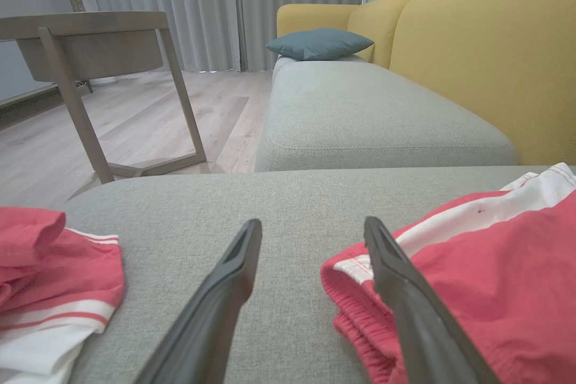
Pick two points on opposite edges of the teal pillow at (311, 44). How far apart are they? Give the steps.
Real size ≈ 63.9 cm
Endpoints: (268, 44), (372, 44)
Size in the image = 372 - 268 = 104 px
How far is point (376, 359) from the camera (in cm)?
12.0
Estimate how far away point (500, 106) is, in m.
0.634
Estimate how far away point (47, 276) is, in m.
0.167
